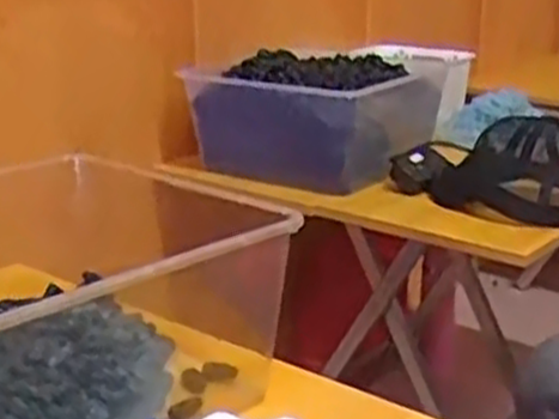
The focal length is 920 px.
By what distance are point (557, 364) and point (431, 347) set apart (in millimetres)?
999

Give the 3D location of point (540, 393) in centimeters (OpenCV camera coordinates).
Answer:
(27.9, 19.6, 97.2)

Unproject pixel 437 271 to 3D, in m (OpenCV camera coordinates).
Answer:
(0.306, 0.119, 1.773)

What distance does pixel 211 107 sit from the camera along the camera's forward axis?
1.282 m

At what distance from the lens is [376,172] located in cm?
124.6

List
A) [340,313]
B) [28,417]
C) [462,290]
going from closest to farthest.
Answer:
[28,417] → [340,313] → [462,290]

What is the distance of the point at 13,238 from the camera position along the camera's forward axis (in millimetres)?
1184

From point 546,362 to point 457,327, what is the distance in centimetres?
96.3

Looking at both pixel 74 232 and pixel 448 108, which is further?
pixel 448 108

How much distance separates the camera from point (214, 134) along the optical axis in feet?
4.290

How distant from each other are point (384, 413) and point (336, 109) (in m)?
0.538

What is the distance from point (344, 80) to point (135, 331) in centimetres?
65.7

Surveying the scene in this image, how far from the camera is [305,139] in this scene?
1204mm

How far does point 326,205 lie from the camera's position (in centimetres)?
121.4

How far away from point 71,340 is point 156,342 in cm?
6.9

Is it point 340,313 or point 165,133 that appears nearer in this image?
point 165,133

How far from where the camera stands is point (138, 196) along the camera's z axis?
1284 millimetres

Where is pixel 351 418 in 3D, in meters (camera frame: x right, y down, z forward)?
(0.053, 0.155, 0.679)

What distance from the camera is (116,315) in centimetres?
81.2

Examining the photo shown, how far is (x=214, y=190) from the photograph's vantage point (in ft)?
4.386

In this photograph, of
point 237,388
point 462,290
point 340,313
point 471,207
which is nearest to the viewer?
point 237,388

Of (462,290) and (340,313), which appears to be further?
(462,290)

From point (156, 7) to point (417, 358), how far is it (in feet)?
2.184
